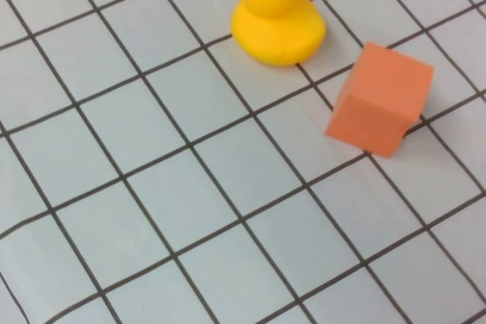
Prompt: When the wrist drifts left in the image from above the orange cube located at (x=380, y=101), is it going toward or away from the yellow rubber duck located at (x=278, y=25)?
Response: Toward

Prompt: Viewing this image upside down (turned, not mirrored), which side of the orange cube located at (x=380, y=101) is the yellow rubber duck located at (x=278, y=25) on, right or left?
Response: Right

